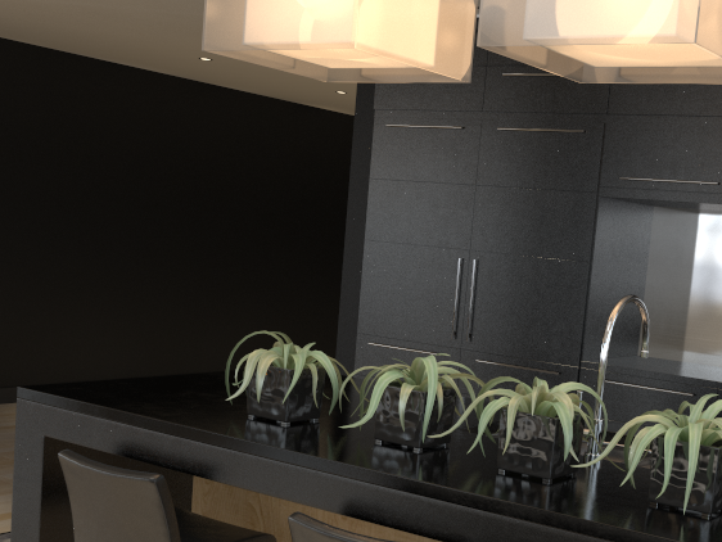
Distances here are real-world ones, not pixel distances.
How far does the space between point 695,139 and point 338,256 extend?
7017mm

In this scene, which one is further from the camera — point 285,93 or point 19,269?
point 285,93

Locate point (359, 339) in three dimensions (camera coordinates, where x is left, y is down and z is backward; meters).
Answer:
(0.01, 0.39, -6.44)

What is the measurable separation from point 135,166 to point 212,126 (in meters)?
0.96

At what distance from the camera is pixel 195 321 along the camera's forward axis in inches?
413

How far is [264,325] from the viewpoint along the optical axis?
11.2 metres

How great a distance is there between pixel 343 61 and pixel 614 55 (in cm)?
89

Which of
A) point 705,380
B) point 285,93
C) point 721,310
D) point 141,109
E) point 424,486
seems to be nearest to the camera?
point 424,486

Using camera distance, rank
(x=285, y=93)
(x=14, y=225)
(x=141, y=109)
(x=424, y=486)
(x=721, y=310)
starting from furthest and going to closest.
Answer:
(x=285, y=93)
(x=141, y=109)
(x=14, y=225)
(x=721, y=310)
(x=424, y=486)

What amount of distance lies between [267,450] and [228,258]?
26.7 ft

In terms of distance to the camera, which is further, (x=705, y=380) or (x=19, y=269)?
(x=19, y=269)

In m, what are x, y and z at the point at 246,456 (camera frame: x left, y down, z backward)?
(0.28, 0.45, -2.72)

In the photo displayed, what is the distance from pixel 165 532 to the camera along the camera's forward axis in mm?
2798

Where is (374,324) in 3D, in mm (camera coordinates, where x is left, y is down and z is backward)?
(-77, 301, -6379)

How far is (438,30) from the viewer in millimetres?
3202

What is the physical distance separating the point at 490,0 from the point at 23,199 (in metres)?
6.90

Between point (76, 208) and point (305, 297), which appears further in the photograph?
point (305, 297)

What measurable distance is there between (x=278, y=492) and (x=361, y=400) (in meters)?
0.35

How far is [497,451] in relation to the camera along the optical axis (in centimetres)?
257

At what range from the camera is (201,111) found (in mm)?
10328

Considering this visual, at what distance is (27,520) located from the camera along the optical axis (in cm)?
323

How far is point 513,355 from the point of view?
5.83 metres

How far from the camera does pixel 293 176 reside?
37.3ft
